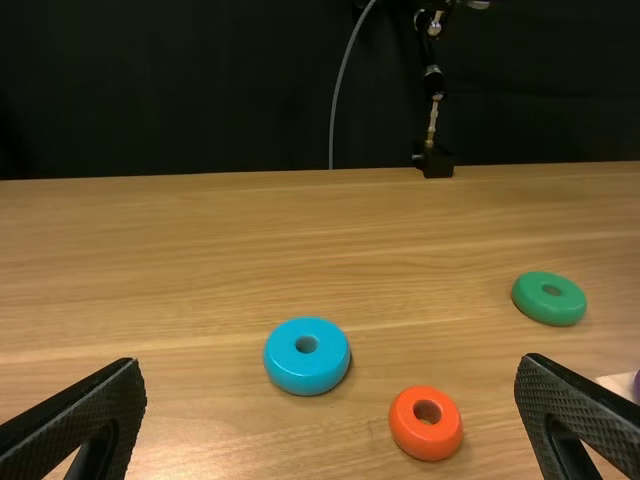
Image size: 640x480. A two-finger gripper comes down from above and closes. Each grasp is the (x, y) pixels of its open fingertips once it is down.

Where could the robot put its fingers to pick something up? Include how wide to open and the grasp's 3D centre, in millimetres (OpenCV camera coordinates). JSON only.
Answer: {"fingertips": [[372, 410], [478, 453]], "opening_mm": 65, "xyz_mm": [61, 118, 237]}

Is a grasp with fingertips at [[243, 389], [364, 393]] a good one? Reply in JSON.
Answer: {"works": false, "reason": "slips"}

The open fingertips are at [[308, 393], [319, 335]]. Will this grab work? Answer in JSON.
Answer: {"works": false, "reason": "too_narrow"}

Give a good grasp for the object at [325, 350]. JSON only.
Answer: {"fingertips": [[250, 361], [362, 361]]}

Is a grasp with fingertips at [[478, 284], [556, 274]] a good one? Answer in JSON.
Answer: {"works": false, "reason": "slips"}

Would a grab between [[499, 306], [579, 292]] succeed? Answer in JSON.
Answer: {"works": true}

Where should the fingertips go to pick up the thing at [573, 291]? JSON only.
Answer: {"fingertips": [[500, 286], [596, 323]]}

